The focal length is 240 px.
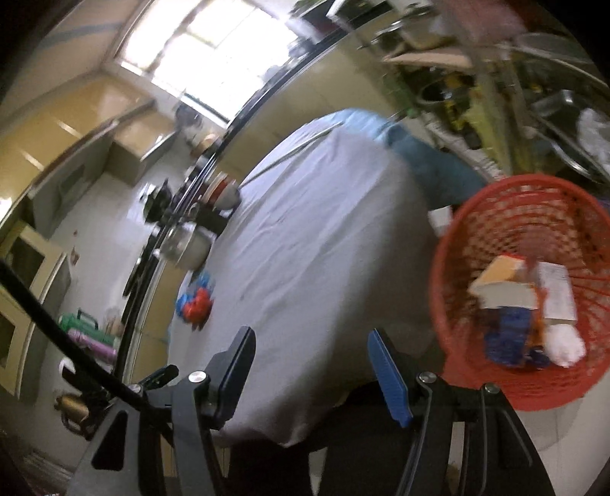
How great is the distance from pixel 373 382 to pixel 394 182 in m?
0.244

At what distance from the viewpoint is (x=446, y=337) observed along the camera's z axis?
18.1 centimetres

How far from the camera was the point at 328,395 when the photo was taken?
0.227 metres

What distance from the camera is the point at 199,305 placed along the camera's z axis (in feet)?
1.543

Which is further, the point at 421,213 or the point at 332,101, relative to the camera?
the point at 332,101

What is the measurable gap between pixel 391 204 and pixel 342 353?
0.163 metres

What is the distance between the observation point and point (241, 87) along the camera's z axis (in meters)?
1.626

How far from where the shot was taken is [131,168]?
1.309m

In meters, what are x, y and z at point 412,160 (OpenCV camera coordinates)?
(0.142, -0.149, 0.273)

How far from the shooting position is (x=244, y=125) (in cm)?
140.3

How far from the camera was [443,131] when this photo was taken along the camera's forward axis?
2.481 ft

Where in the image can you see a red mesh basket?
(522,290)

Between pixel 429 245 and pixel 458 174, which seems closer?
pixel 429 245

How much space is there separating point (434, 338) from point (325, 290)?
0.162 meters

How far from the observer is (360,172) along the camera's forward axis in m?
0.296

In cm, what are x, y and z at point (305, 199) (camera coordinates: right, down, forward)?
(-0.6, -12.0, 39.2)

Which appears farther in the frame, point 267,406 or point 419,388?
point 267,406

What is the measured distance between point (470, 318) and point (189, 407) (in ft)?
1.146
